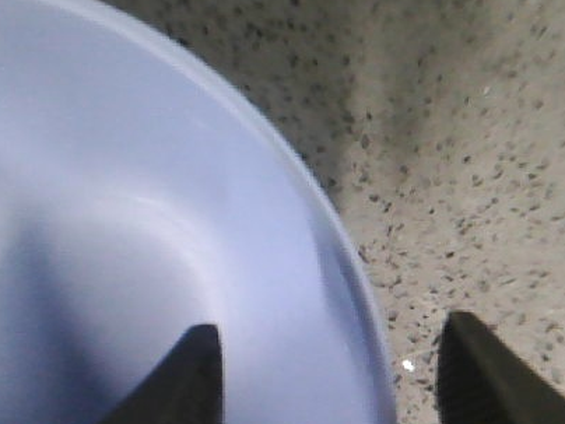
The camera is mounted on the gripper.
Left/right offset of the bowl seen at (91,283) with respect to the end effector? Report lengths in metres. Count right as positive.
-0.061
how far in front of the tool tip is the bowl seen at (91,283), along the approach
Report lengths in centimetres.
5.6
